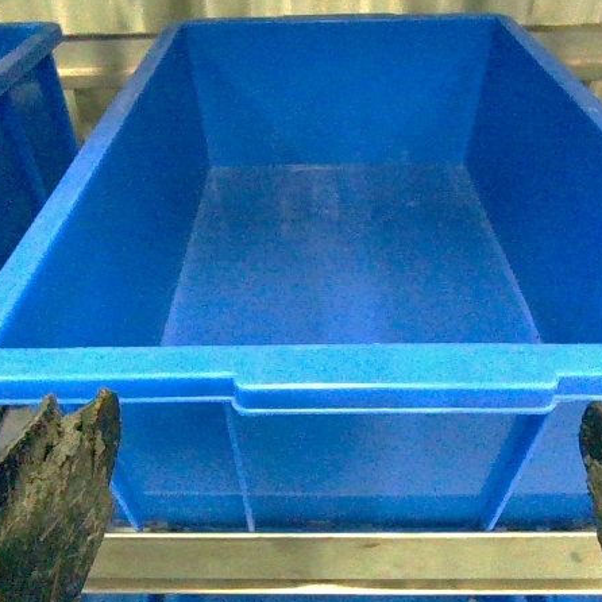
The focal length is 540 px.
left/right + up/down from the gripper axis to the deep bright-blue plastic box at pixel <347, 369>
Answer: 0.007 meters right and 0.052 meters down
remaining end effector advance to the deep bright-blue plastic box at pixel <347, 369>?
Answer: Approx. 0.080 meters
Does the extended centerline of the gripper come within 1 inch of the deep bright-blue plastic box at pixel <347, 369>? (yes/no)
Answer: No
